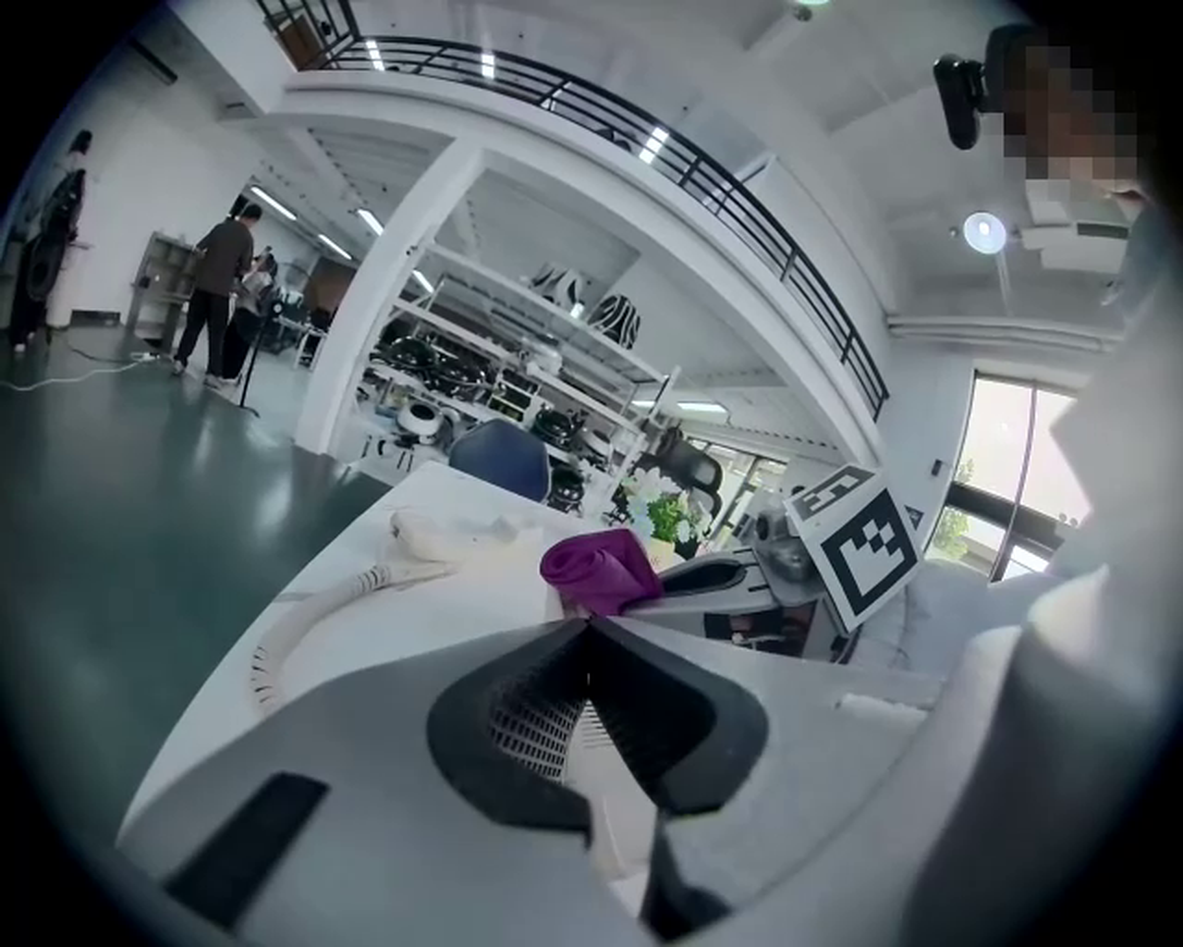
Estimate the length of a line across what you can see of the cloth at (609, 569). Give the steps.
Actual span ≈ 6.9 cm
Edges: (559, 590), (646, 554)
Span in pixels = sqrt((646 - 559)^2 + (590 - 554)^2) = 94 px
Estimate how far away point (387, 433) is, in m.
1.608
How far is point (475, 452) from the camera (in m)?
1.075
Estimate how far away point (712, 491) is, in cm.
133.8
